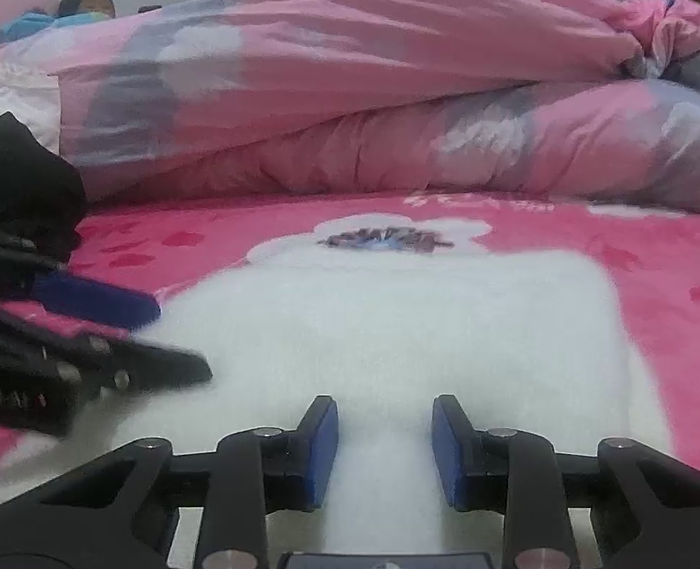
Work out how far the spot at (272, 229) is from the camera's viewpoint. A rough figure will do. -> ~62 cm
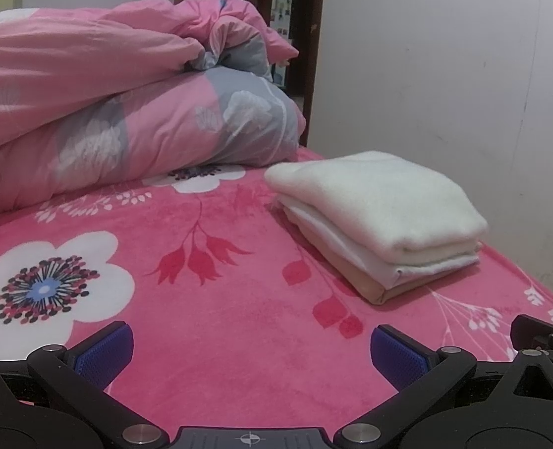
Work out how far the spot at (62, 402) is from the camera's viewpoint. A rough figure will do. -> ~7 cm
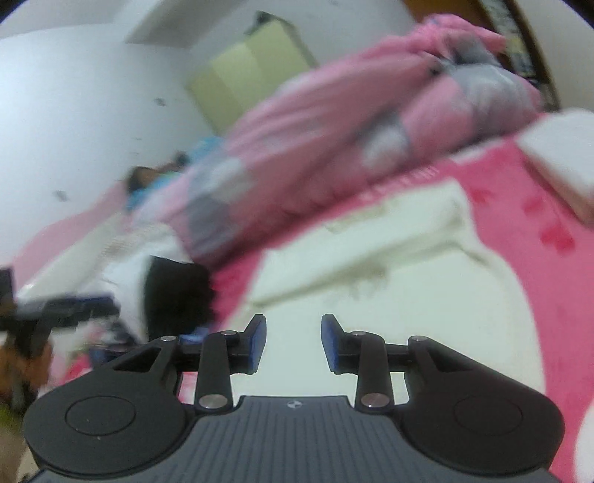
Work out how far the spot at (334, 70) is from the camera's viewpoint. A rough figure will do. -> ~56 cm
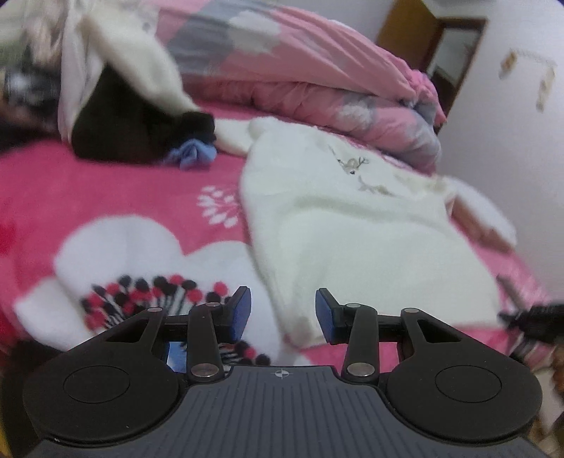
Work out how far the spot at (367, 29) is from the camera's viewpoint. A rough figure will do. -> ~203 cm
